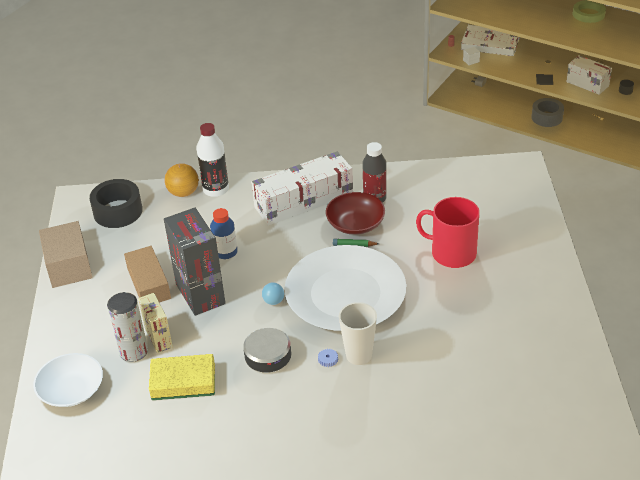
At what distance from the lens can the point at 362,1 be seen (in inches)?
179.65

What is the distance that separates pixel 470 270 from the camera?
211.1 centimetres

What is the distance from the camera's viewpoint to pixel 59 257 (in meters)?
2.10

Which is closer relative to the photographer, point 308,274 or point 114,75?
point 308,274

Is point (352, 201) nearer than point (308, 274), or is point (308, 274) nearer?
point (308, 274)

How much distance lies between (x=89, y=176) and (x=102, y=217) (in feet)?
5.17

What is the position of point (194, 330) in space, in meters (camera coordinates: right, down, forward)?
(-0.234, 0.169, 2.026)

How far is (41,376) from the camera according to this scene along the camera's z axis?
6.330 ft

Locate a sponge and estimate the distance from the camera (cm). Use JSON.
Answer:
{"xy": [182, 377], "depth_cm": 190.1}

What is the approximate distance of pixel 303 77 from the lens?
4.16m

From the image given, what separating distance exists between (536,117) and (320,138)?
768mm

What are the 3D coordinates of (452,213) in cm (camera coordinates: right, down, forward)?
(26.1, -5.2, 213.6)

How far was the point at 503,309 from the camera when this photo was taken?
2029mm

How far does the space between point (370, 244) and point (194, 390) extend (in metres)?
0.49

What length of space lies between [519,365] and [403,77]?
2.36 metres

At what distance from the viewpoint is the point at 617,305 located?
125.81 inches

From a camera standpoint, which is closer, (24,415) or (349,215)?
(24,415)

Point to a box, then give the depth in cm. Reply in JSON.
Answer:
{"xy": [195, 260], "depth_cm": 196.8}

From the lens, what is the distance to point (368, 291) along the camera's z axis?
2.08 m
